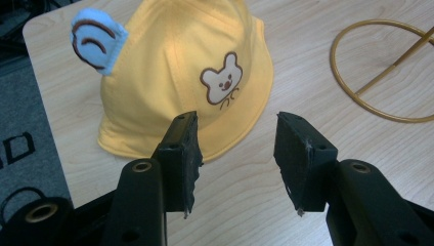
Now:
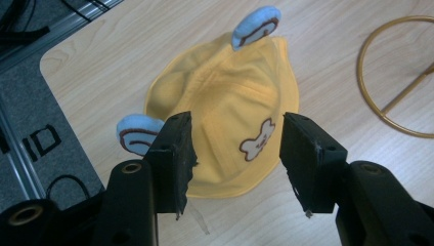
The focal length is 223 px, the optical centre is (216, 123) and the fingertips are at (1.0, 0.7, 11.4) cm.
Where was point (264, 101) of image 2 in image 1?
[229, 33]
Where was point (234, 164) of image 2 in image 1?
[195, 98]
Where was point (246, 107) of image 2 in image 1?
[211, 37]
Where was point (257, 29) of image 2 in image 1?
out of view
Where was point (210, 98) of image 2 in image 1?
[174, 22]
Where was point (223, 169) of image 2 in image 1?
[181, 101]
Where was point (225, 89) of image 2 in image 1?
[191, 16]
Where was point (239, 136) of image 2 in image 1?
[200, 63]
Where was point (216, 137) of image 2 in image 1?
[177, 63]
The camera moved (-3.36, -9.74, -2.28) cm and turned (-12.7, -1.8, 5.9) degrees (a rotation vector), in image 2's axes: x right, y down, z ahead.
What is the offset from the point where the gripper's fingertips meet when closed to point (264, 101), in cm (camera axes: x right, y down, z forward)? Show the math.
Same point in image 1: (229, 33)
Lens distortion: small
Corrected for the turn = (229, 33) rotated by (12.7, 1.8, -5.9) degrees = (225, -33)
Shift in y = -33 − 101 = -134 px
Pixels from centre = -33 − 123 = -156 px
Depth = (focal length × move down − pixels from centre × move ahead) ÷ shift = (223 × (-9.74) − (-156) × (-2.28)) ÷ (-134) = (-2172.02 − 355.68) ÷ (-134) = -2527.7 ÷ (-134) = 18.9 cm
Right of the camera = (x − centre x) × depth ÷ focal length = (264 − 216) × 18.9 ÷ 223 = 4.1 cm
Down from the camera = (y − centre y) × depth ÷ focal length = (101 − 123) × 18.9 ÷ 223 = -1.9 cm
From the fingertips = (right, down, depth) − fingertips = (4.1, -1.9, 18.9) − (1.0, 0.7, 11.4) = (3.1, -2.6, 7.5) cm
Would closing now pinch that exact spot? no
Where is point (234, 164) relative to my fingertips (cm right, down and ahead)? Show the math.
Same point in image 1: (195, 98)
Lens distortion: small
Corrected for the turn = (195, 98) rotated by (12.7, 1.8, -5.9) degrees = (196, 48)
Shift in y = 48 − 164 = -116 px
Pixels from centre = 48 − 123 = -75 px
Depth = (focal length × move down − pixels from centre × move ahead) ÷ shift = (223 × (-9.74) − (-75) × (-2.28)) ÷ (-116) = (-2172.02 − 171) ÷ (-116) = -2343.02 ÷ (-116) = 20.2 cm
Right of the camera = (x − centre x) × depth ÷ focal length = (234 − 216) × 20.2 ÷ 223 = 1.6 cm
Down from the camera = (y − centre y) × depth ÷ focal length = (164 − 123) × 20.2 ÷ 223 = 3.7 cm
From the fingertips = (right, down, depth) − fingertips = (1.6, 3.7, 20.2) − (1.0, 0.7, 11.4) = (0.6, 3.0, 8.8) cm
Would closing now pinch that exact spot? no
